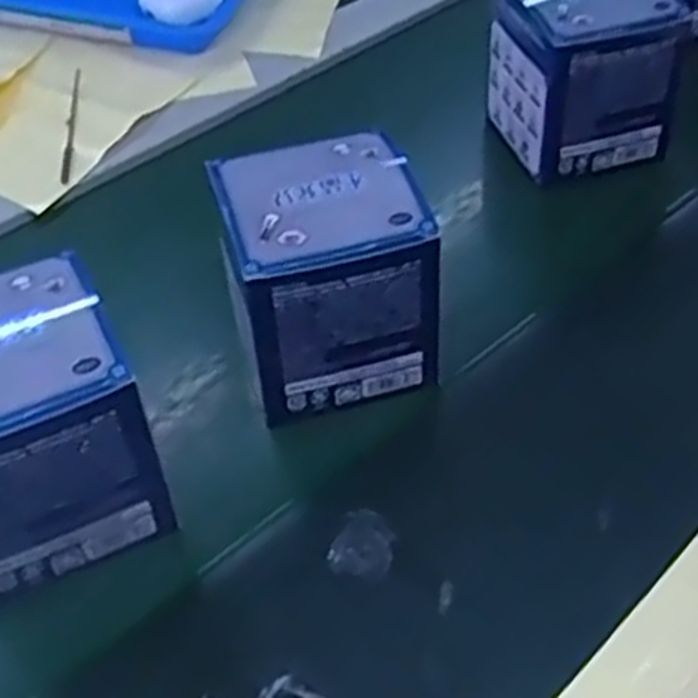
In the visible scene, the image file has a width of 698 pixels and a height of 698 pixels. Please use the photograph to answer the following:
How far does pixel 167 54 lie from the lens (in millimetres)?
649

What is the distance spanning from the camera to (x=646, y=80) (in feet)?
1.720

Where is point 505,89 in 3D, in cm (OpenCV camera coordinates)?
(8.8, -14.7, 56.5)

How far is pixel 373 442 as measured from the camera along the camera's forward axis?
0.463 m

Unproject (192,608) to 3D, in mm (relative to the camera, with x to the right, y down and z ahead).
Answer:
(-62, 103, 413)

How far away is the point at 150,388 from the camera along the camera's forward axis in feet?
1.577

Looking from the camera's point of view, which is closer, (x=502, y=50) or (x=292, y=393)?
(x=292, y=393)

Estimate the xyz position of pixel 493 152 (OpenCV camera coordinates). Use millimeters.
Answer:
(87, -119, 605)

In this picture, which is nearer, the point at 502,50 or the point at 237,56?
the point at 502,50

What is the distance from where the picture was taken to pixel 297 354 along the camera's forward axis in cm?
43.0

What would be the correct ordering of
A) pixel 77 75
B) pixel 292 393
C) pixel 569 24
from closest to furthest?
pixel 292 393 < pixel 569 24 < pixel 77 75

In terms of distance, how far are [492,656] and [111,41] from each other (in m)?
0.469

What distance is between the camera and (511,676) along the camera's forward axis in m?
0.364

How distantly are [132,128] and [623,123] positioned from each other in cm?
28.0

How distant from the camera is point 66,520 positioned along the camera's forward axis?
1.271 feet

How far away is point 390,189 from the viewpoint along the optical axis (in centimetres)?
41.6

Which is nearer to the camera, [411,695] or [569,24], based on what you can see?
[411,695]

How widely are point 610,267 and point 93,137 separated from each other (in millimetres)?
314

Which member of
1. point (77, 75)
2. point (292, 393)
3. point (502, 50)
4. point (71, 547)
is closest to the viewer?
point (71, 547)

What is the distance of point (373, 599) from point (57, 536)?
0.121 meters

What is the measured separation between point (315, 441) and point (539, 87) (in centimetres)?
22.1

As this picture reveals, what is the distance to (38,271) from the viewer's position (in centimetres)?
39.3

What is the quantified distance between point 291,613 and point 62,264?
159mm
